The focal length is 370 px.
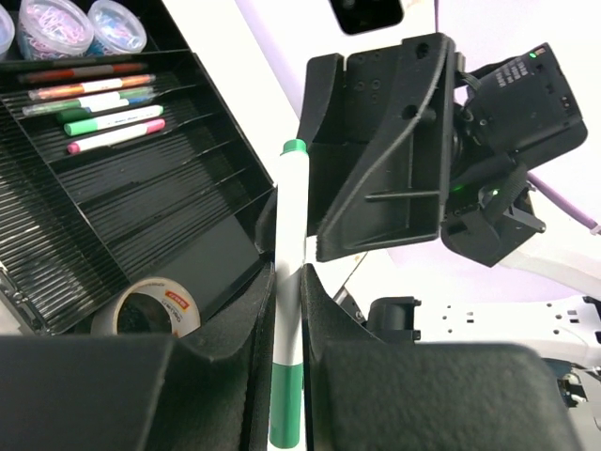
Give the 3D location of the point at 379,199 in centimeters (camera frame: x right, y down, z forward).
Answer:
(3.4, -1.3, 17.2)

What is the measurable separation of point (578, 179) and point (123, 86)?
2.181ft

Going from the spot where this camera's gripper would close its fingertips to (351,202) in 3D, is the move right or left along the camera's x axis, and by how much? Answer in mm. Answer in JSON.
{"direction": "right", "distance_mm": 27}

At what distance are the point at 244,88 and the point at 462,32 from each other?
36.9 cm

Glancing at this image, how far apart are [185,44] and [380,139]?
415 mm

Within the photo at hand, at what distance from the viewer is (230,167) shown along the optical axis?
0.516 meters

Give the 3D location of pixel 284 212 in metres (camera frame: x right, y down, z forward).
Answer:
(-0.009, -0.006, 0.150)

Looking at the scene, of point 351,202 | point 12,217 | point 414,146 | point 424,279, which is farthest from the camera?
point 424,279

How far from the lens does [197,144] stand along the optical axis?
1.609 feet

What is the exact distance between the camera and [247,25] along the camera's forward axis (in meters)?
0.699

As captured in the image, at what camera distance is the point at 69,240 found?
0.332 m

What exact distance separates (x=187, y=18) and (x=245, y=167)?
10.89 inches

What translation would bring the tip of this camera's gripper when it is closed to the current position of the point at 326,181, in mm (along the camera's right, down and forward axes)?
(19, -49, 48)

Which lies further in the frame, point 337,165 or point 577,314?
point 577,314

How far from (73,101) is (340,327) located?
1.341ft

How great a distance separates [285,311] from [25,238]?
284 millimetres

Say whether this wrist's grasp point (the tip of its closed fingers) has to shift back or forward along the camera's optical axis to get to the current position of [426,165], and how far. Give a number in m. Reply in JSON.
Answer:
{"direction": "forward", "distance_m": 0.036}

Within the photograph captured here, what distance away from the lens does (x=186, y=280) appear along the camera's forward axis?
414mm

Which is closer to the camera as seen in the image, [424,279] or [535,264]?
[535,264]

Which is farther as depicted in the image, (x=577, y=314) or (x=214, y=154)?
(x=214, y=154)

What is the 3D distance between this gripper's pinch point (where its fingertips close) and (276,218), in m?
0.035

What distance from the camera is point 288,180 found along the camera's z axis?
15.3 cm

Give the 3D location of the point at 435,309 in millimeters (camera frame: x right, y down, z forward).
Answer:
(164, 104, 466)

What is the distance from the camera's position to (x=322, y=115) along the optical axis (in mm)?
195

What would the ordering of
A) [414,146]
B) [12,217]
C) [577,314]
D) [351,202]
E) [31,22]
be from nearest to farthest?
1. [351,202]
2. [414,146]
3. [12,217]
4. [31,22]
5. [577,314]

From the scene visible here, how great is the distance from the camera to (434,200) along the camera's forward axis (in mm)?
184

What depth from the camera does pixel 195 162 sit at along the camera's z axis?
0.478 metres
